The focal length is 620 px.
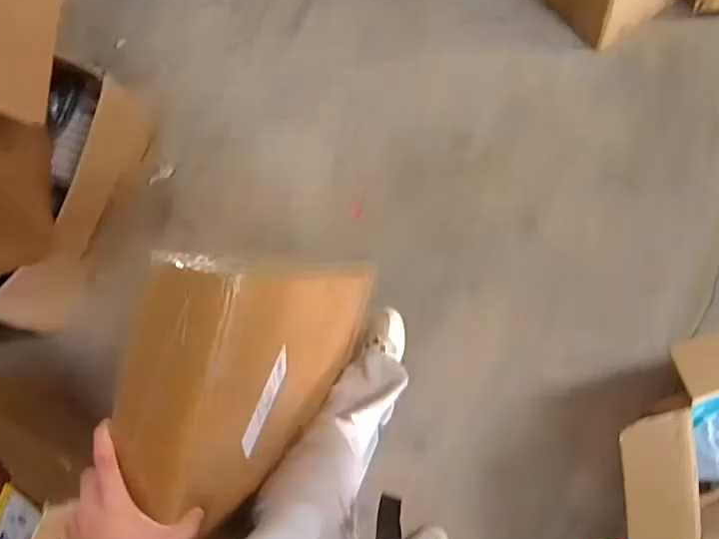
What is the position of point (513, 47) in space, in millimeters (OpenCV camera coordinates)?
(419, -579, 1523)

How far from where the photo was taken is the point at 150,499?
47.9cm

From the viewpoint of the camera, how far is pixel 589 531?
124.2 cm

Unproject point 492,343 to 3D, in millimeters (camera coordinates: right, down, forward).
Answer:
(297, 167, 1346)

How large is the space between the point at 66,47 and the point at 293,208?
3.470 feet

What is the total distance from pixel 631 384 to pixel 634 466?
0.293 m

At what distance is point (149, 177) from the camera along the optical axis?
1600 millimetres

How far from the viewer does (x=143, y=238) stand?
1.531 meters

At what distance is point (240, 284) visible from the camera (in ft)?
1.563

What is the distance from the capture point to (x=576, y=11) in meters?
1.388

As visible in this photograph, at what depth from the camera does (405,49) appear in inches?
62.41

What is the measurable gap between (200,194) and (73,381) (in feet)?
1.952

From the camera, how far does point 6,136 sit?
960 mm

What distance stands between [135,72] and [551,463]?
1585mm

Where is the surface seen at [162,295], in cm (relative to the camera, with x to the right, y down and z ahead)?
(-15.4, 2.2, 46.6)

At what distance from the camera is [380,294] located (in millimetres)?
1404
